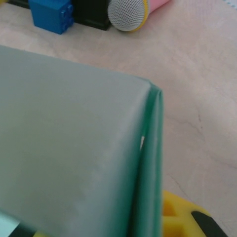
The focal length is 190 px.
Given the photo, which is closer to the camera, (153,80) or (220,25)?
(153,80)

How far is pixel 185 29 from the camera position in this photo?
0.972 feet

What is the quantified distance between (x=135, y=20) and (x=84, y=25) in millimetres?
72

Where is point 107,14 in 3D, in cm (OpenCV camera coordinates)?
(-1.4, -13.5, 25.0)

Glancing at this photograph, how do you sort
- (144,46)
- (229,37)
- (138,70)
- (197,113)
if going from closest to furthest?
1. (197,113)
2. (138,70)
3. (144,46)
4. (229,37)

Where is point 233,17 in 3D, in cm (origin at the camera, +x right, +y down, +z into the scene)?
(20.4, -18.0, 34.4)

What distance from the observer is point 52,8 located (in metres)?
0.223

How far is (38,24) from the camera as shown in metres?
0.245

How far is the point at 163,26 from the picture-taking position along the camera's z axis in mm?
293

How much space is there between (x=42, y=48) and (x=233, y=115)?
228 mm

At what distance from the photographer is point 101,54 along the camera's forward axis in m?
0.236

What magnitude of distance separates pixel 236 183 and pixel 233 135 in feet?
0.168

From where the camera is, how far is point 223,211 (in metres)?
0.148

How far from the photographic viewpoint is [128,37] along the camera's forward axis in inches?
10.37

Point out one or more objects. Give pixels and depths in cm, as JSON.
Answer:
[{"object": "blue brick", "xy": [52, 15], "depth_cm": 22.8}]

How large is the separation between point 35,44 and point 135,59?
121 millimetres

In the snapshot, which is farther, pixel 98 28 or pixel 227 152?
pixel 98 28

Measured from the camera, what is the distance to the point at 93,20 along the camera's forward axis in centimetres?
26.0
